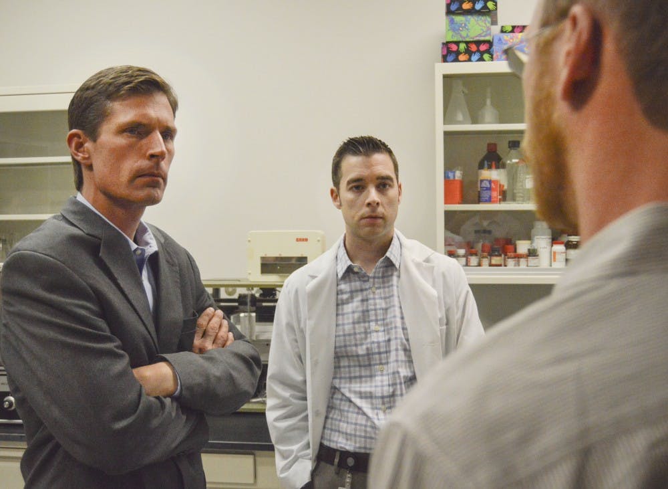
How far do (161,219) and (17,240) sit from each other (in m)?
0.76

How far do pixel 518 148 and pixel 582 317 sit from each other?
2.56m

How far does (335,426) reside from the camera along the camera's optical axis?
1.83m

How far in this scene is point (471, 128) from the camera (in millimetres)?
2693

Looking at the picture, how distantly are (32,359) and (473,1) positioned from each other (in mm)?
2342

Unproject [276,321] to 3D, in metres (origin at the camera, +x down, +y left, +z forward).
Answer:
(0.28, 0.21, 2.06)

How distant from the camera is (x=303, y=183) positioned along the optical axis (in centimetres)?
311

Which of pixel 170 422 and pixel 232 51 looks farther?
pixel 232 51

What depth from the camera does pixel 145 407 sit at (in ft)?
3.88

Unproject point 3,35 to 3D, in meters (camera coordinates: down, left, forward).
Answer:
(-1.21, 1.91, 3.31)

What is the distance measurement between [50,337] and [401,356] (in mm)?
1085

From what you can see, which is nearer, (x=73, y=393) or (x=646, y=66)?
(x=646, y=66)

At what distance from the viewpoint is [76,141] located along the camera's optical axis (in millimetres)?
1334

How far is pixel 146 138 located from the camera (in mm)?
1358

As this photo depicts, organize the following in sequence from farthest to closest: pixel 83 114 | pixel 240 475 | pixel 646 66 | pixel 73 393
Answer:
pixel 240 475
pixel 83 114
pixel 73 393
pixel 646 66

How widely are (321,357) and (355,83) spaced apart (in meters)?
1.71

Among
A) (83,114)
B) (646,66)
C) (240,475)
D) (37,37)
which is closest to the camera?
(646,66)

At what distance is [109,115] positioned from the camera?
52.1 inches

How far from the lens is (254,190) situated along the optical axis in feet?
10.3

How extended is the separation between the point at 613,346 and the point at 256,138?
2919 millimetres

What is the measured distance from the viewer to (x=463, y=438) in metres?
0.35

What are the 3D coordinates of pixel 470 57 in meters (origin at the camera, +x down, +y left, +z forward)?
(-0.86, -0.63, 2.64)

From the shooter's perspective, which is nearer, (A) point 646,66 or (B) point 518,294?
(A) point 646,66
